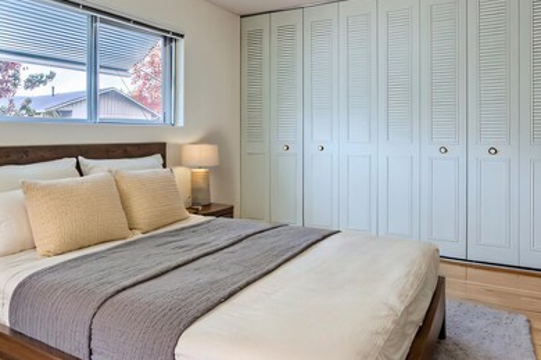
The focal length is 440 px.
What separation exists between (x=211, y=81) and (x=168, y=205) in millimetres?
1944

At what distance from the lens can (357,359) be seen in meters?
1.38

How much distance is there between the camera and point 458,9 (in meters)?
3.96

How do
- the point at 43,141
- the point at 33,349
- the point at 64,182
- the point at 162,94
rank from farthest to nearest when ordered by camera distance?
the point at 162,94 → the point at 43,141 → the point at 64,182 → the point at 33,349

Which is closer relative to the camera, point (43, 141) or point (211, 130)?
point (43, 141)

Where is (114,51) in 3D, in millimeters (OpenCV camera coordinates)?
(-1306, -1073, 3505)

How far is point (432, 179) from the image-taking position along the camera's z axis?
13.9 ft

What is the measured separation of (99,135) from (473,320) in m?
2.90

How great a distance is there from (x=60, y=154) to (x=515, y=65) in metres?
3.73

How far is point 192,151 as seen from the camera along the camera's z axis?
4.04m

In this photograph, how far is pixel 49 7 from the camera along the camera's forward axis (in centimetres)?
292

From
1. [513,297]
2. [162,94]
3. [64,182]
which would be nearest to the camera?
[64,182]

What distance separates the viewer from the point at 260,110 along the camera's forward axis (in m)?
5.00

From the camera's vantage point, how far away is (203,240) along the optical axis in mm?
2607

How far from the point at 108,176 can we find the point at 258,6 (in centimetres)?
282

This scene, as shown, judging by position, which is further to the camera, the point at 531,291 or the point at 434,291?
the point at 531,291

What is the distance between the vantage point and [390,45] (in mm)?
4254

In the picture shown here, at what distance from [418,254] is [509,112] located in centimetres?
215

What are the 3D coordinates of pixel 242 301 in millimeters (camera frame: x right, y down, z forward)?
(-115, 461, 1751)

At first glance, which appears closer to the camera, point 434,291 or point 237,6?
point 434,291

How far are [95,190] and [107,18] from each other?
5.26 feet

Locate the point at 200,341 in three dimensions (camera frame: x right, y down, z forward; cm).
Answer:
(-23, 52, 148)

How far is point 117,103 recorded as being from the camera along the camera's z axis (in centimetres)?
359
